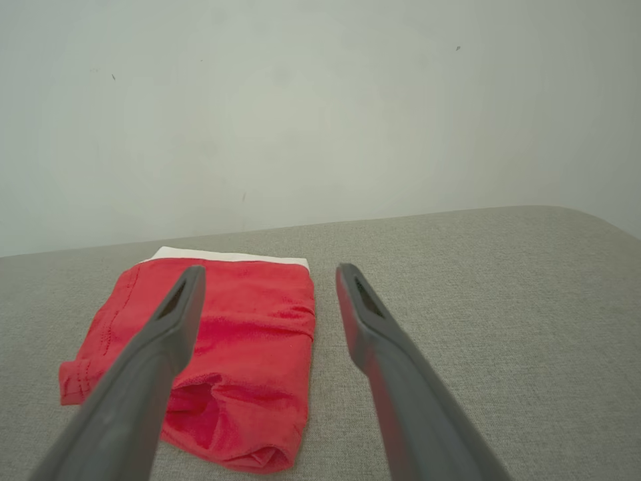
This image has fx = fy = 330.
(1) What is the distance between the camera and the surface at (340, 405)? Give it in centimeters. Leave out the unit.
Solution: 20.5
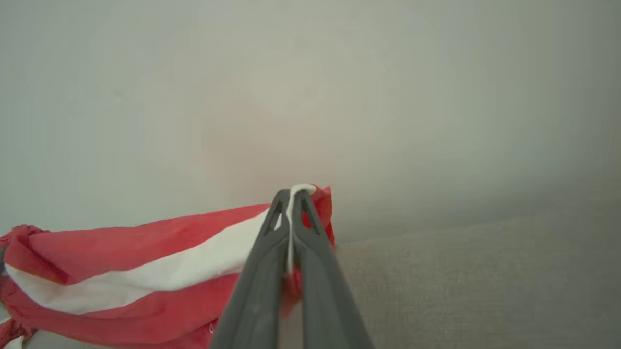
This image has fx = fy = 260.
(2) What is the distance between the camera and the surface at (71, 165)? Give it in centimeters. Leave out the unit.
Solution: 52.0
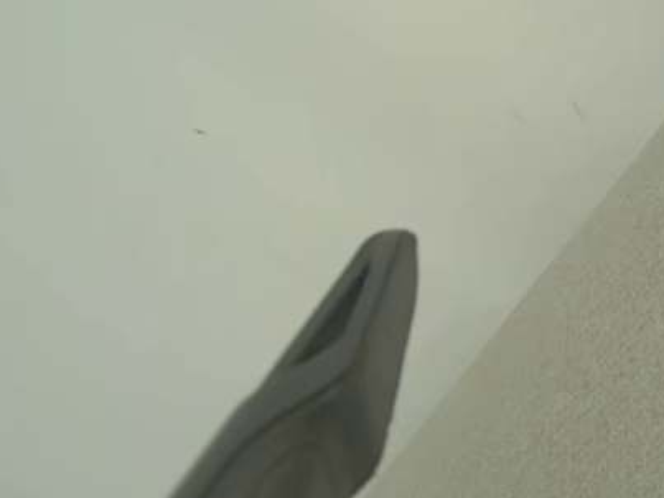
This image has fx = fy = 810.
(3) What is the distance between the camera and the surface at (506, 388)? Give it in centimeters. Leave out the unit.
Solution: 46.3
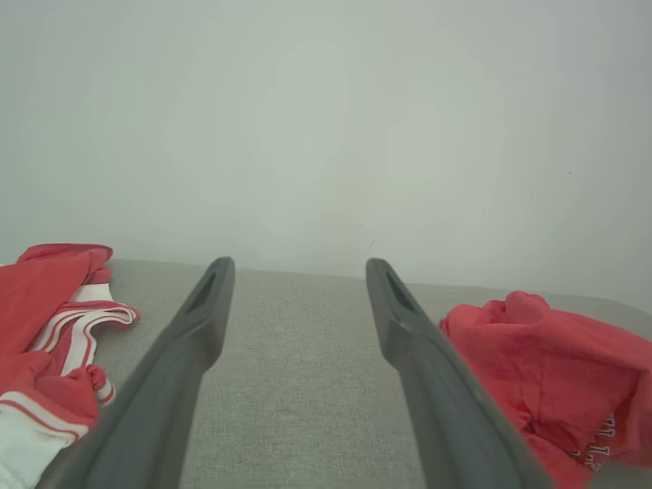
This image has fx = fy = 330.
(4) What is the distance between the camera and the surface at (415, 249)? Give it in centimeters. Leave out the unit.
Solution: 72.7
